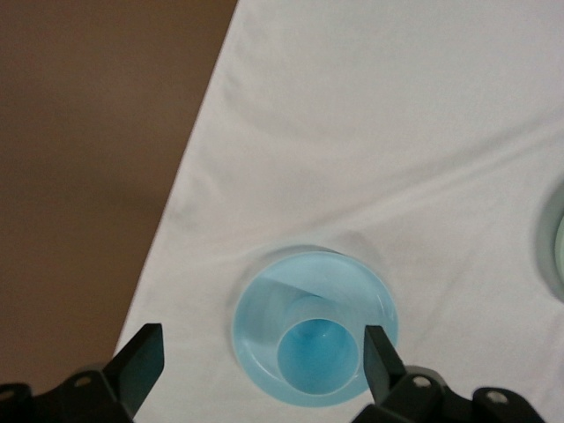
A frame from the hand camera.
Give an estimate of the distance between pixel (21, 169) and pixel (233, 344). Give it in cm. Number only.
30.1
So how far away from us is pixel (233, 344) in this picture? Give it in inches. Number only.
15.5
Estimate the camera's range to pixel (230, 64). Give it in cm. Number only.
35.4
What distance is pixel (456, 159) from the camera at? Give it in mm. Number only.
372
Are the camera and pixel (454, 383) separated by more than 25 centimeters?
yes
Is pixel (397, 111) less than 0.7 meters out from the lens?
yes
